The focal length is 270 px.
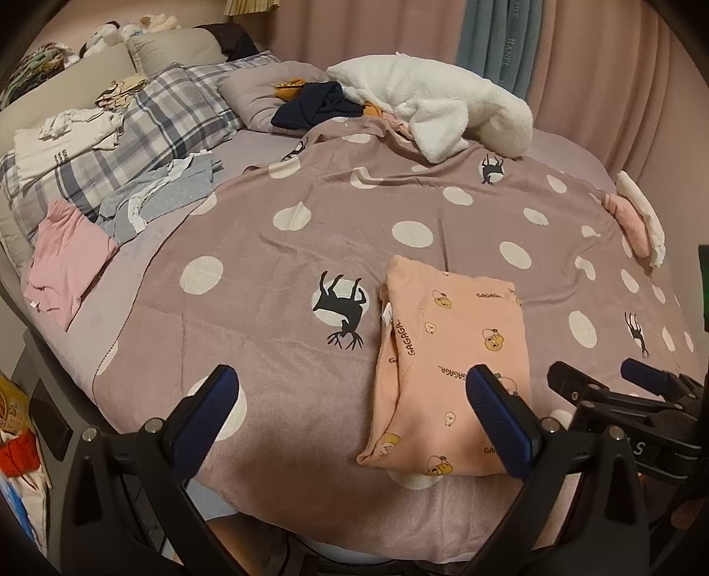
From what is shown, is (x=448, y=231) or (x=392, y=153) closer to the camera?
(x=448, y=231)

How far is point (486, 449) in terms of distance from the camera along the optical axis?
0.613 ft

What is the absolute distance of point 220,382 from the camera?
9.1 centimetres

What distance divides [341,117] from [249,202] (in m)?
0.37

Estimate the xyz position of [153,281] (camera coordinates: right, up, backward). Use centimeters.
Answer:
(-28.6, 1.1, -30.8)

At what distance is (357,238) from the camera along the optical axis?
1.292ft

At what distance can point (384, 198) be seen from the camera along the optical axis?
481 millimetres

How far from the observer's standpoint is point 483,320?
10.75 inches

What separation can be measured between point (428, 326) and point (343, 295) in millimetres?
113

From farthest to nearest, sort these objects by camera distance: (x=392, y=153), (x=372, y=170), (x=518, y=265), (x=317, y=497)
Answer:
(x=392, y=153) → (x=372, y=170) → (x=518, y=265) → (x=317, y=497)

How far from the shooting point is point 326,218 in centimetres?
42.1

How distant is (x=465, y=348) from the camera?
0.25 meters

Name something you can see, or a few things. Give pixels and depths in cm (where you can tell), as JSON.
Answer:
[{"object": "pink garment", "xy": [62, 262]}, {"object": "white fleece", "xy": [434, 111], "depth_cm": 52.1}, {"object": "mauve polka-dot blanket", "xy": [310, 248], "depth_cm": 36.9}]

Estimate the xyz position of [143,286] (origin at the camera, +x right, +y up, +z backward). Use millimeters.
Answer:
(-302, 5, -300)

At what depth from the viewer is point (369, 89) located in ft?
1.91

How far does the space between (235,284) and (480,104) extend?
0.66 m

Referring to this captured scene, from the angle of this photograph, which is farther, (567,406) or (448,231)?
(448,231)

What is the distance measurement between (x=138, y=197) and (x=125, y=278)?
0.743 feet
